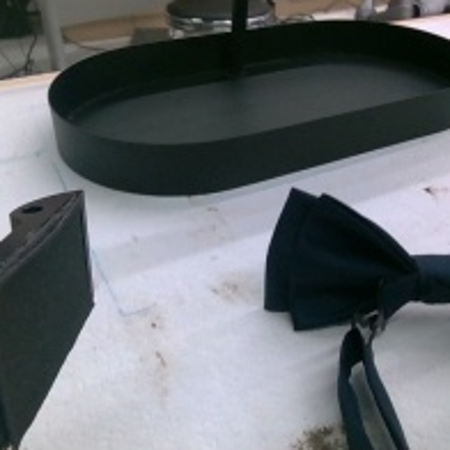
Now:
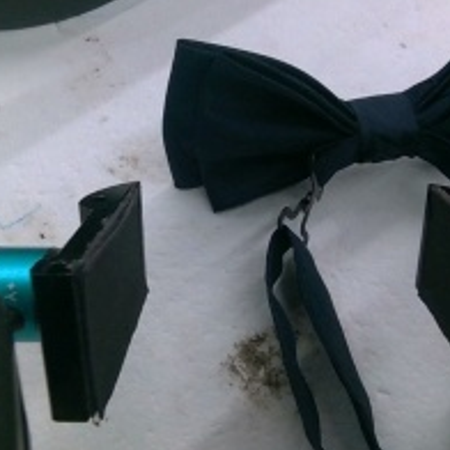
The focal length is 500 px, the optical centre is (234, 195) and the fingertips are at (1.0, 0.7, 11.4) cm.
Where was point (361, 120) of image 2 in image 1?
[419, 264]
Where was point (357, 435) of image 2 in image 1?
out of view
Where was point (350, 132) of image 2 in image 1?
[411, 270]
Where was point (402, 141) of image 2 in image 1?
out of view
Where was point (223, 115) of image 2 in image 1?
[315, 246]
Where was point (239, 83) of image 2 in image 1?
[332, 221]
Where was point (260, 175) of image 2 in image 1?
[336, 304]
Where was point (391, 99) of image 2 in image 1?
[443, 257]
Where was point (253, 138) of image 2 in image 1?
[335, 267]
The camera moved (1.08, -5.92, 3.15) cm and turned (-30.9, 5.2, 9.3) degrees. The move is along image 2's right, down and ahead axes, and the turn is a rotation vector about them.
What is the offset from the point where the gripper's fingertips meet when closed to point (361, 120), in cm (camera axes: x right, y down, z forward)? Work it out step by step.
In image 1: (419, 264)
Lens distortion: small
Corrected for the turn = (419, 264) rotated by (30.9, -5.2, -9.3) degrees = (368, -45)
Parallax in y = -45 − 120 = -165 px
Pixels from centre = -45 − 195 = -240 px
Depth = (focal length × move down − pixels from centre × move ahead) / parallax = (500 × (-5.92) − (-240) × 3.15) / (-165) = (-2960 − (-756)) / (-165) = -2204 / (-165) = 13.4 cm
Right of the camera = (x − centre x) × depth / focal length = (361 − 234) × 13.4 / 500 = 3.4 cm
Down from the camera = (y − centre y) × depth / focal length = (120 − 195) × 13.4 / 500 = -2.0 cm
Offset = (right, down, depth) − fingertips = (3.4, -2.0, 13.4) − (1.0, 0.7, 11.4) = (2.4, -2.7, 2.0) cm
Between the fingers? no
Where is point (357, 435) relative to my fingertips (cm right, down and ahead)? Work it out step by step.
In image 1: out of view, so can't triangulate
Estimated depth ≈ 12.5 cm
Right of the camera = (x − centre x) × depth / focal length = (357 − 234) × 12.5 / 500 = 3.1 cm
Down from the camera = (y − centre y) × depth / focal length = (435 − 195) × 12.5 / 500 = 6.0 cm
Offset = (right, down, depth) − fingertips = (3.1, 6.0, 12.5) − (1.0, 0.7, 11.4) = (2.1, 5.3, 1.1) cm
Between the fingers? no
